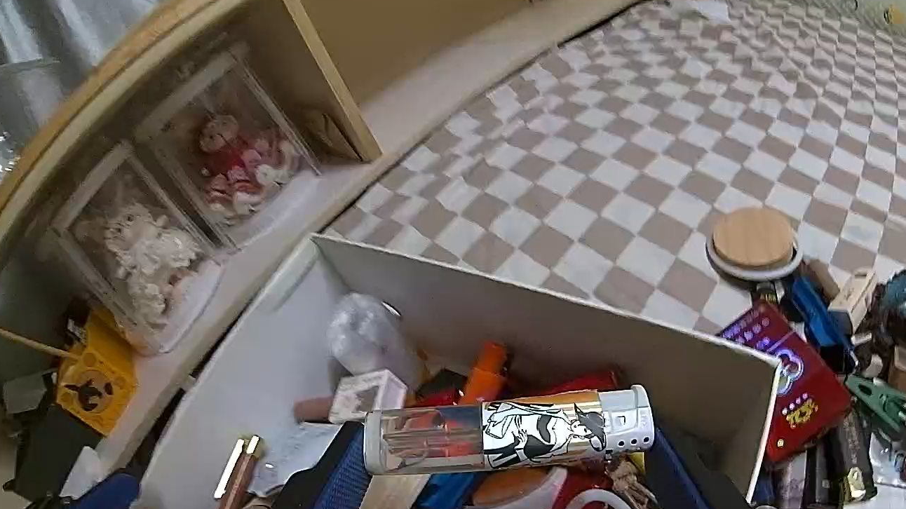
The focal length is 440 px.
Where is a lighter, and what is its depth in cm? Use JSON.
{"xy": [507, 437], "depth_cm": 10.6}
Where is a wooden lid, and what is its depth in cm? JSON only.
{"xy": [752, 244], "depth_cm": 29.2}
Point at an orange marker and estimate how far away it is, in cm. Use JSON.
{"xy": [486, 365], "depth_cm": 22.6}
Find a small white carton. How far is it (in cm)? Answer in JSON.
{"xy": [366, 397], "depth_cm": 23.2}
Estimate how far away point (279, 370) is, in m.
0.247
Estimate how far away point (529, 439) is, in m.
0.106
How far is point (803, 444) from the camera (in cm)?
17.9
